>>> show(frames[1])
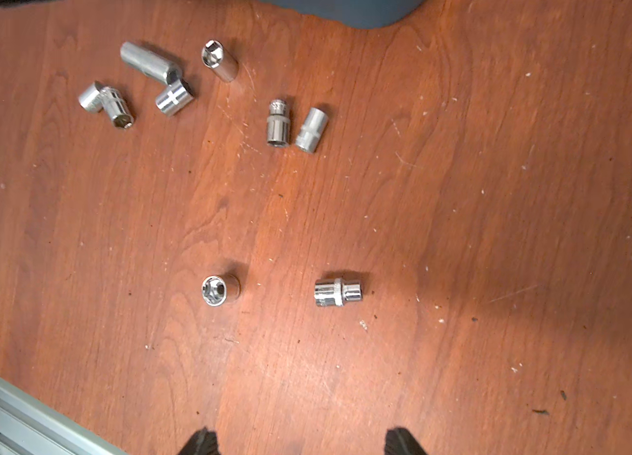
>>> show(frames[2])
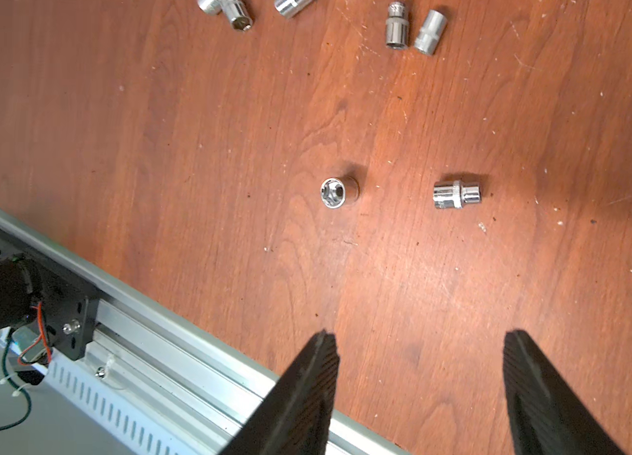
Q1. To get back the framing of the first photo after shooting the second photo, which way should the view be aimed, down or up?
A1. Up.

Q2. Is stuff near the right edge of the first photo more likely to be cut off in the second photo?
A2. Yes.

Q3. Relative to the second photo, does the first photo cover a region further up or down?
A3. Up.

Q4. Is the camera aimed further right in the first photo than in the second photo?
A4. Yes.

